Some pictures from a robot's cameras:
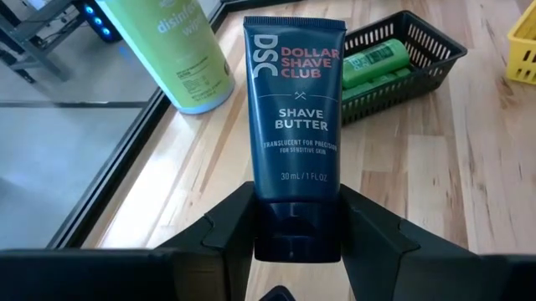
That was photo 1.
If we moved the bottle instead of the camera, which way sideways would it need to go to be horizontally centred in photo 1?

right

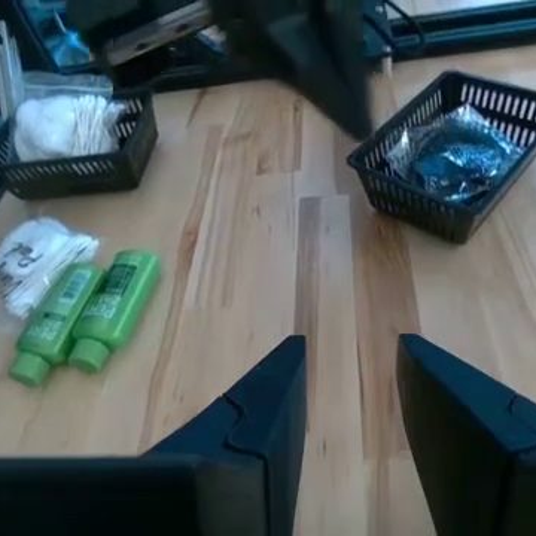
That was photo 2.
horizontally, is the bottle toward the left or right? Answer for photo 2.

left

